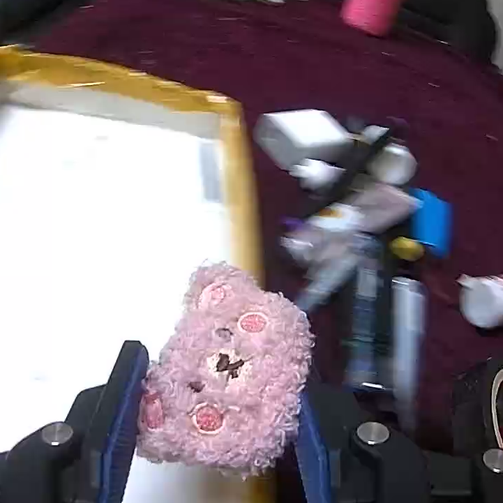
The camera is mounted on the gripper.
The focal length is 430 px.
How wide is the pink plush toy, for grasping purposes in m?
Approx. 0.038 m
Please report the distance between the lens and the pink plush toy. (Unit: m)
Approx. 0.102 m
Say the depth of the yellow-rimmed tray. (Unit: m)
Approx. 0.227 m
